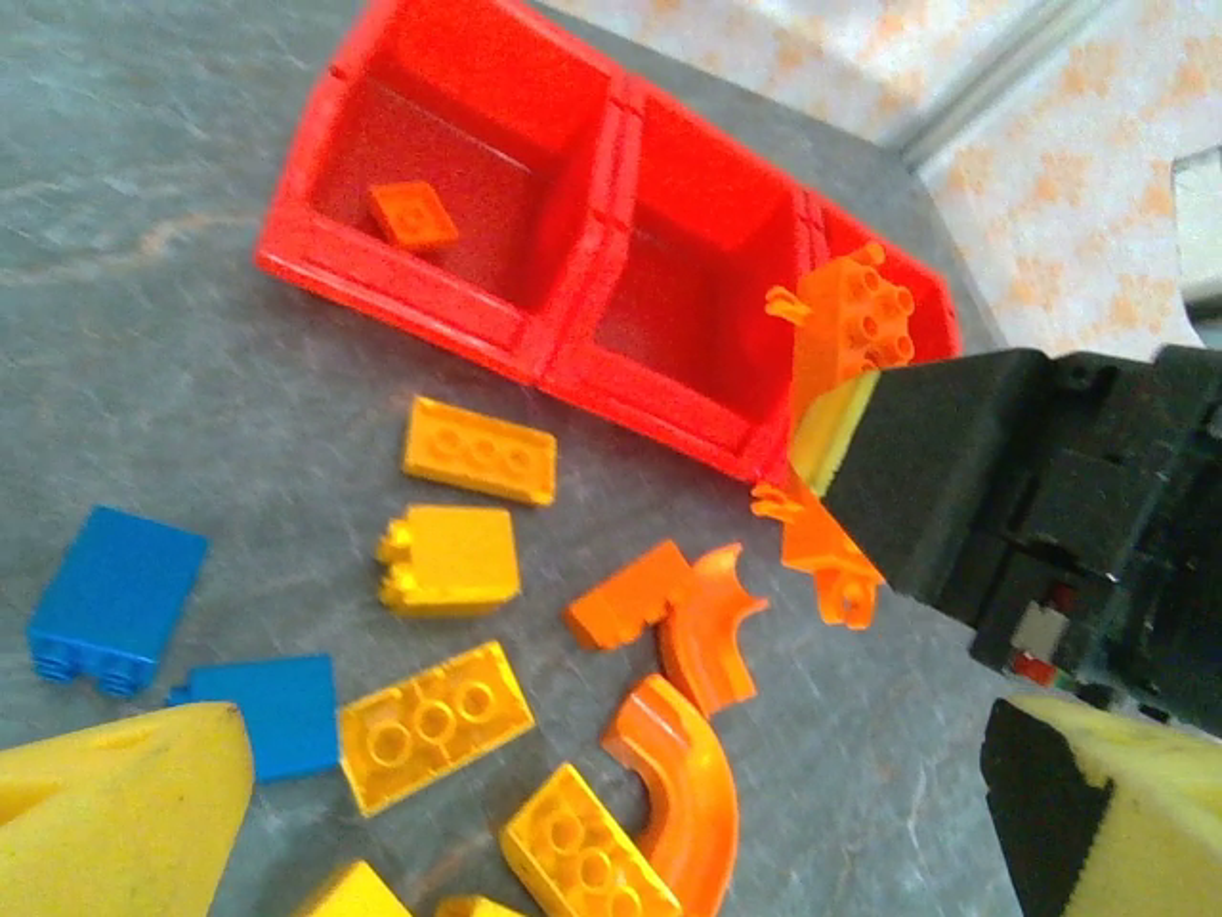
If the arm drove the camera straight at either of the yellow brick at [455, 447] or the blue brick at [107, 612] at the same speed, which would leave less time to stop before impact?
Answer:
the blue brick
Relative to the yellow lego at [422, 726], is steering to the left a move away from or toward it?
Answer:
toward
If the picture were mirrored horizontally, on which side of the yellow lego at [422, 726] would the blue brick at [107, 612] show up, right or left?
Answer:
right
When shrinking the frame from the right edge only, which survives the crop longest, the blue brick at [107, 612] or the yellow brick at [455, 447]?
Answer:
the blue brick
